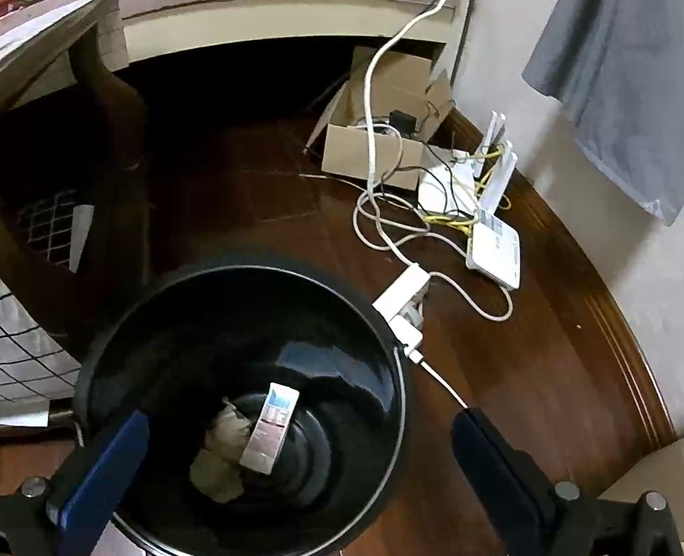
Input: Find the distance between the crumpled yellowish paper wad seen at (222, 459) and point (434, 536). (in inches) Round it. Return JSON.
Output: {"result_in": 11}
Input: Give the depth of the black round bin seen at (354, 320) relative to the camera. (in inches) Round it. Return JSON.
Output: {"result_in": 11}
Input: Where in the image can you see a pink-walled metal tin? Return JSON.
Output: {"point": null}
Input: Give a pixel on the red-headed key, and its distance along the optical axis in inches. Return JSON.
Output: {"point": null, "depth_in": null}
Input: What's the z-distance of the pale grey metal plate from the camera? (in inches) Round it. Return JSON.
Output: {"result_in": null}
